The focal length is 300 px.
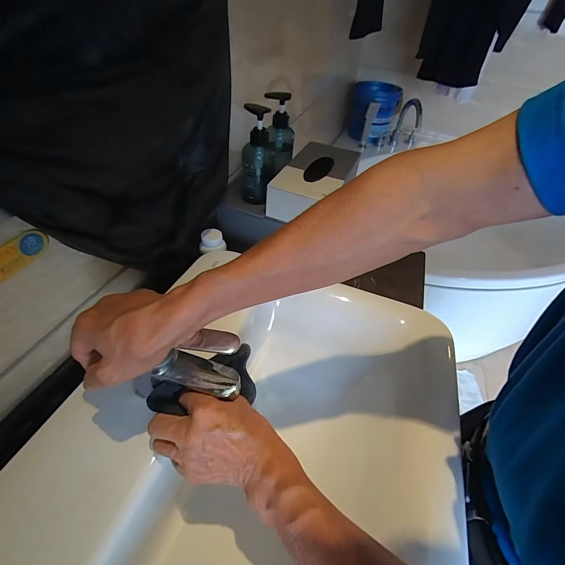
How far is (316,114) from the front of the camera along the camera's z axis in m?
1.65

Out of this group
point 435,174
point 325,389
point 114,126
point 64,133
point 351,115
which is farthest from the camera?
point 351,115

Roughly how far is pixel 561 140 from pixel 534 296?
43.71 inches

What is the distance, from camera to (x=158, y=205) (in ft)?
1.30

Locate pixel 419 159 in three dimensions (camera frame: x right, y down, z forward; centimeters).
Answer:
(9.8, -8.8, 21.4)

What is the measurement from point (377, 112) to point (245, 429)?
176.4 cm

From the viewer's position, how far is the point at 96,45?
231 millimetres

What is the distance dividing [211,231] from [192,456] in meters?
0.39

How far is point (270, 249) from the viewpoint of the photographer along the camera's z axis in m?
0.23

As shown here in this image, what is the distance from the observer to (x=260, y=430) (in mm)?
287

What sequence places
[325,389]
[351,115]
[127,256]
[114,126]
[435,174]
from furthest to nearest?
[351,115], [325,389], [127,256], [114,126], [435,174]

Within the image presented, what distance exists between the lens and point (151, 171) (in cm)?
36.6

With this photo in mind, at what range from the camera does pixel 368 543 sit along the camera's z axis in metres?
0.23

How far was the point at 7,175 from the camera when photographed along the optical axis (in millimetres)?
203

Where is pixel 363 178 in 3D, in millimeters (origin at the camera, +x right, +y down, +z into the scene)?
(62, -79, 225)

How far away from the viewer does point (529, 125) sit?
0.584 feet

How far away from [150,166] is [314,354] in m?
0.37

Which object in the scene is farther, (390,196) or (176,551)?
(176,551)

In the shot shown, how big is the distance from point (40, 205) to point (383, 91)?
1.85 metres

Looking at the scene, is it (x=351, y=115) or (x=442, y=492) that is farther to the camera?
(x=351, y=115)

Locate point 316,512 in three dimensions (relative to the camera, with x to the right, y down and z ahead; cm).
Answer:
(2.6, 18.0, 23.3)

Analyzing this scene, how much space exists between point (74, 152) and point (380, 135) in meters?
1.79

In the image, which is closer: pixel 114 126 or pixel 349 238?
pixel 349 238
